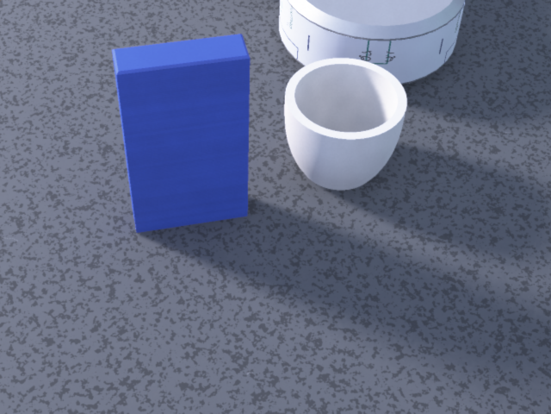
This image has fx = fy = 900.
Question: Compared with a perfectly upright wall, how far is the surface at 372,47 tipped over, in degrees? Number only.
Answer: 0

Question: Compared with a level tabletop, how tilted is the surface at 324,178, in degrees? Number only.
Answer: 71

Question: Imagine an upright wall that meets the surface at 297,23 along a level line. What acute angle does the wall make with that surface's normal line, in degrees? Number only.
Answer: 90

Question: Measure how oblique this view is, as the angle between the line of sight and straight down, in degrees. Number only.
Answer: 42

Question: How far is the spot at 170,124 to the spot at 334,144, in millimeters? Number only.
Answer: 66

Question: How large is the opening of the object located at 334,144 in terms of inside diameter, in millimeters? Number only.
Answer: 40

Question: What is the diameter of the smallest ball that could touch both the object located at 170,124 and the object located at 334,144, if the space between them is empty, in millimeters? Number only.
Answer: 21

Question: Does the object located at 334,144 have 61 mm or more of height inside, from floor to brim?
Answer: no

